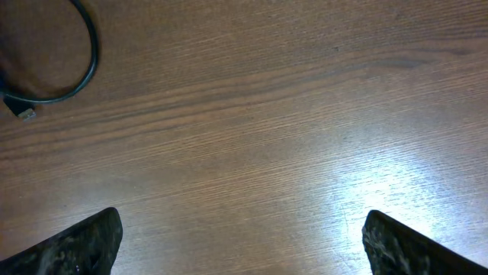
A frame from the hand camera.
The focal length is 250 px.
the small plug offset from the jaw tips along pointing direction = 6.3 inches
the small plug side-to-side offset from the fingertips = 8.7 inches to the left
